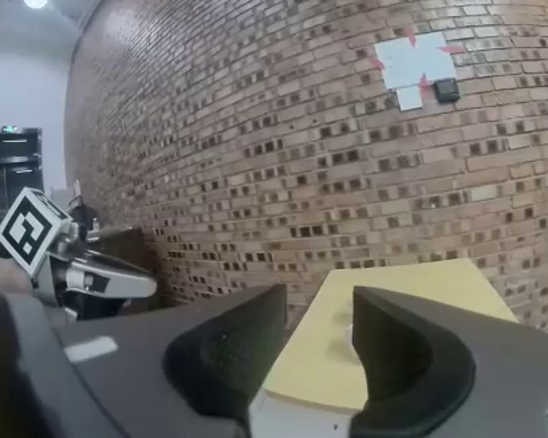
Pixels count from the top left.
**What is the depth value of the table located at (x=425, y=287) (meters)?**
Maybe 0.561 m.

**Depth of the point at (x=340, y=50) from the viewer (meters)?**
About 0.643 m.

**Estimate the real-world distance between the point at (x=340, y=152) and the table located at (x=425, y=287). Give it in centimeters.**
Roughly 60.9 cm.

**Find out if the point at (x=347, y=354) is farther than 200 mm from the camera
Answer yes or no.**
yes

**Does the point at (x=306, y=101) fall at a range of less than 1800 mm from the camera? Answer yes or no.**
yes

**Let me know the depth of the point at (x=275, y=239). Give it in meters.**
Around 1.030 m.

